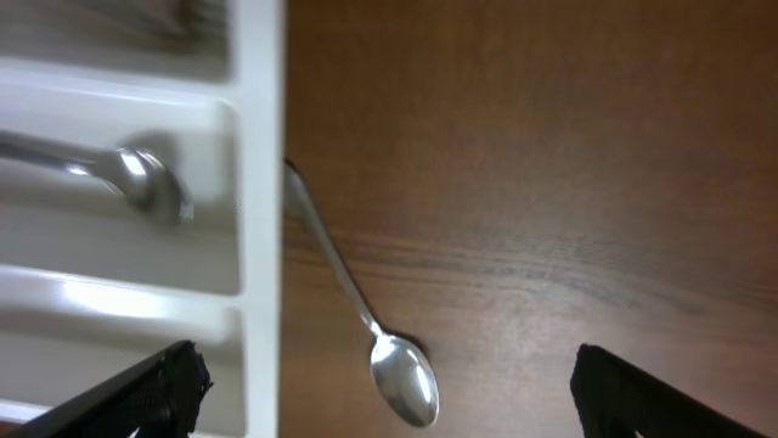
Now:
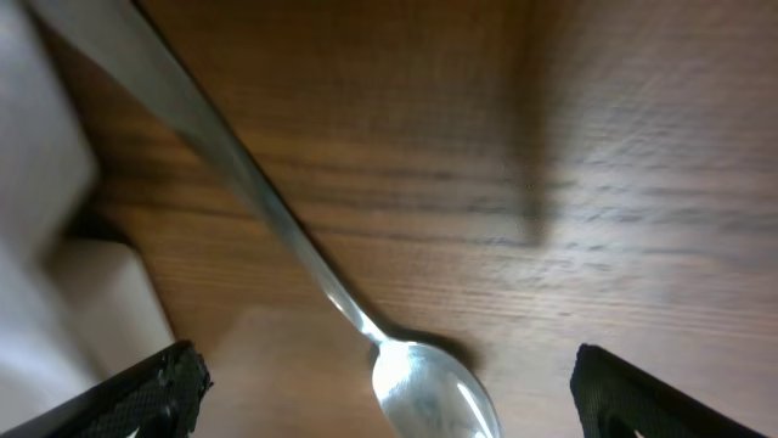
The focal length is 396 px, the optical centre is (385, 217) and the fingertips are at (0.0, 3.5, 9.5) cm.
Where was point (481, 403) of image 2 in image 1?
[432, 383]
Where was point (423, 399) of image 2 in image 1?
[399, 378]
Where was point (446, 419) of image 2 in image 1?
[411, 394]
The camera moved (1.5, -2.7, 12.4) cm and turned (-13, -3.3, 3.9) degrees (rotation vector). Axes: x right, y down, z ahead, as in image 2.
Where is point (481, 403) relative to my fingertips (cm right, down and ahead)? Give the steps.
Match in image 1: (432, 383)
Lens distortion: small
Corrected for the turn = (432, 383) rotated by (13, 3.3, -3.9) degrees = (459, 282)
Shift in y = 282 - 403 = -121 px
Pixels from centre = 282 - 217 = 65 px
Depth = (focal length * move down - pixels from centre * move ahead) / shift = (396 * (-2.7) - 65 * 12.4) / (-121) = (-1069.2 - 806) / (-121) = -1875.2 / (-121) = 15.5 cm
Right of the camera = (x - centre x) * depth / focal length = (481 - 385) * 15.5 / 396 = 3.8 cm
Down from the camera = (y - centre y) * depth / focal length = (403 - 217) * 15.5 / 396 = 7.3 cm
Offset = (right, down, depth) - fingertips = (3.8, 7.3, 15.5) - (0.0, 3.5, 9.5) = (3.8, 3.8, 6.0) cm
Between the fingers? no
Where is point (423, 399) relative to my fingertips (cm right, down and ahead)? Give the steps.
Match in image 1: (399, 378)
Lens distortion: small
Corrected for the turn = (399, 378) rotated by (13, 3.3, -3.9) degrees = (428, 279)
Shift in y = 279 - 399 = -120 px
Pixels from centre = 279 - 217 = 62 px
Depth = (focal length * move down - pixels from centre * move ahead) / shift = (396 * (-2.7) - 62 * 12.4) / (-120) = (-1069.2 - 768.8) / (-120) = -1838 / (-120) = 15.3 cm
Right of the camera = (x - centre x) * depth / focal length = (423 - 385) * 15.3 / 396 = 1.5 cm
Down from the camera = (y - centre y) * depth / focal length = (399 - 217) * 15.3 / 396 = 7.0 cm
Offset = (right, down, depth) - fingertips = (1.5, 7.0, 15.3) - (0.0, 3.5, 9.5) = (1.5, 3.5, 5.8) cm
Between the fingers? no
